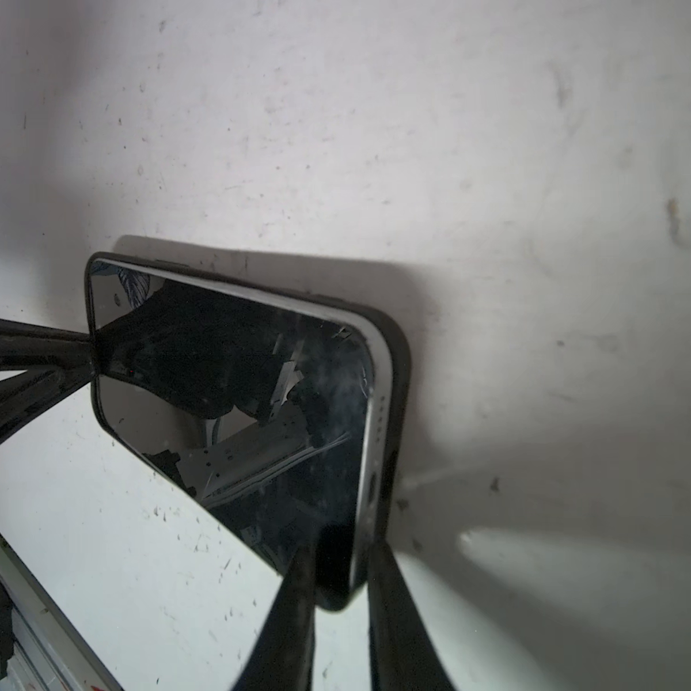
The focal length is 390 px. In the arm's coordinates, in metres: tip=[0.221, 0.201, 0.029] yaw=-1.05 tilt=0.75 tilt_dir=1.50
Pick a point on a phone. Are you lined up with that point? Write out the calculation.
Phone: at (238, 389)
Going straight down, the gripper lands at: (339, 559)
Error right in the image ≈ -0.034 m
Error up in the image ≈ 0.036 m
Image right, in the arm's axes = (cos(yaw), sin(yaw)) = (cos(-1.05), sin(-1.05)) = (0.498, -0.867)
Image up, in the arm's axes = (-sin(yaw), cos(yaw)) = (0.867, 0.498)
Move = error right × image right + error up × image up = -0.034 × (0.498, -0.867) + 0.036 × (0.867, 0.498) = (0.014, 0.047) m
Goal = tip + move = (0.221, 0.201) + (0.014, 0.047) = (0.235, 0.248) m
Distance to move = √(0.014² + 0.047²) = 0.049 m
Lined up (within 0.02 m)? 0.049 ≥ 0.02, so no
